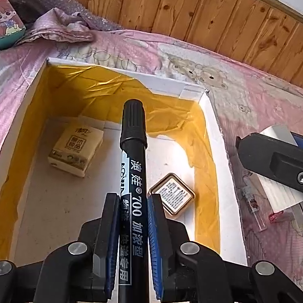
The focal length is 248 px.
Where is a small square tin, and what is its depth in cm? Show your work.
Pixel: (171, 193)
Edges: (160, 180), (185, 209)
Apparent size = sqrt((185 - 160)**2 + (209 - 180)**2) = 38 px
Physical size ~ 4.7 cm
Depth = focal length * physical size / apparent size = 248 * 4.7 / 38 = 30.7 cm
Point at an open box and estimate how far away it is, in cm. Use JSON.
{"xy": [217, 145], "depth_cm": 27.2}
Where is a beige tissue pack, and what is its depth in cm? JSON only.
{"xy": [76, 148], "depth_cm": 33.3}
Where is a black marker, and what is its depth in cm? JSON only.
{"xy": [131, 185], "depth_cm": 12.4}
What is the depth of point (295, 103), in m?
0.620
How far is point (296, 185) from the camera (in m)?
0.090
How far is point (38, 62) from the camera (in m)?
0.474
